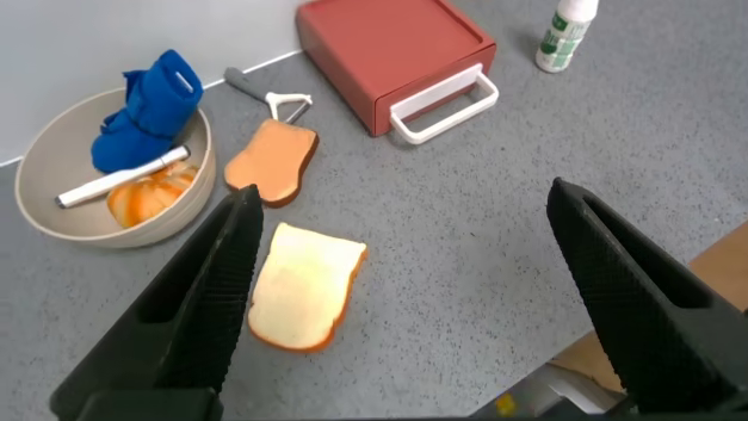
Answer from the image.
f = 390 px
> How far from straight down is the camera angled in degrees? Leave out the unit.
28
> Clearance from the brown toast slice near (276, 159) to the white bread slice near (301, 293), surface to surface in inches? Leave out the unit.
1.1
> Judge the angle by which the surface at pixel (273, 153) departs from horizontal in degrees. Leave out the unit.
2
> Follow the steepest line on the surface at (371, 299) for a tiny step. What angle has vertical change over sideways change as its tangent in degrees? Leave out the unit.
0
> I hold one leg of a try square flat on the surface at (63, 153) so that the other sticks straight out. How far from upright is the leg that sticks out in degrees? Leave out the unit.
67
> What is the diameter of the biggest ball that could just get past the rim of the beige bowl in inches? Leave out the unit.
7.3
